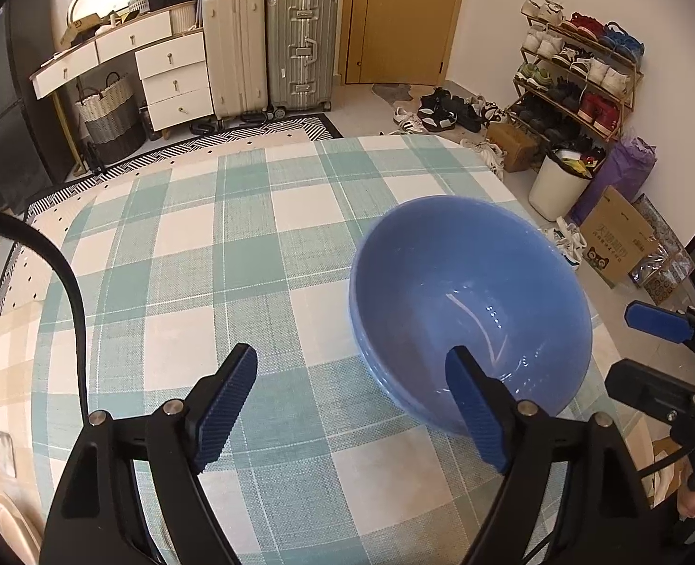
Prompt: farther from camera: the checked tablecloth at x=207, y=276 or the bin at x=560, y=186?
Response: That's the bin.

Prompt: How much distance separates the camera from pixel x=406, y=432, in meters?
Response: Estimated at 0.262 meters.

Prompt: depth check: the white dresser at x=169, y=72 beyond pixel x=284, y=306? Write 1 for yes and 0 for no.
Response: 1

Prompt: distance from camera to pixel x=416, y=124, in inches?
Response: 60.6 inches.

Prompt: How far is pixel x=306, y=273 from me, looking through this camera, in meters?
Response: Roughly 0.357 meters.

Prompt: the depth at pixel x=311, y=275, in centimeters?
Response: Depth: 35.6 centimeters.

